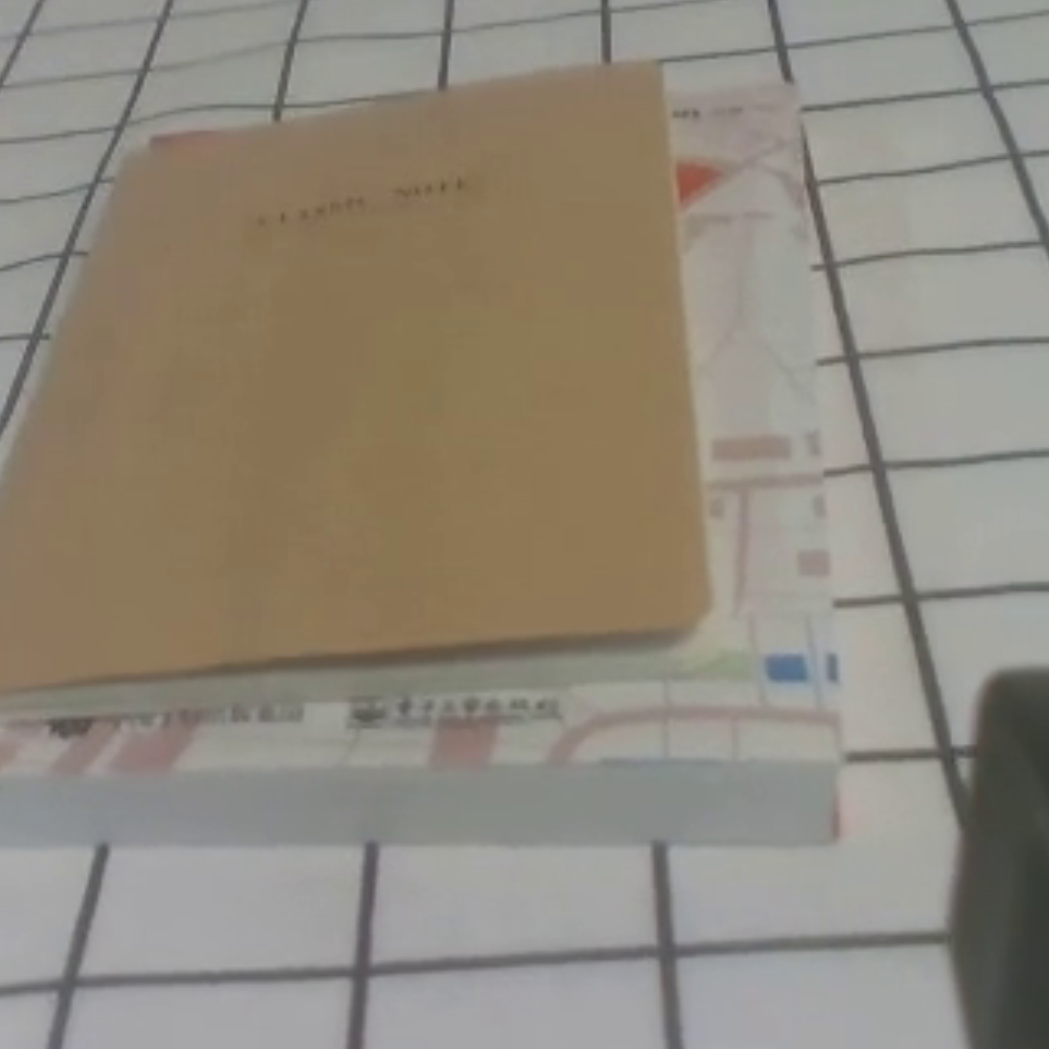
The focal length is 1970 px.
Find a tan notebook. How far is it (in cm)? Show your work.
Pixel: (357, 410)
Opposite edges: (26, 418), (685, 344)
Size in the image = sqrt((685 - 26)^2 + (418 - 344)^2) = 663 px
Actual size: about 13.9 cm
Depth = focal length * actual size / size in the image = 1970 * 13.9 / 663 = 41.3 cm
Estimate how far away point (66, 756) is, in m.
0.34
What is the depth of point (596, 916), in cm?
31.4
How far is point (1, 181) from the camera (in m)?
0.57
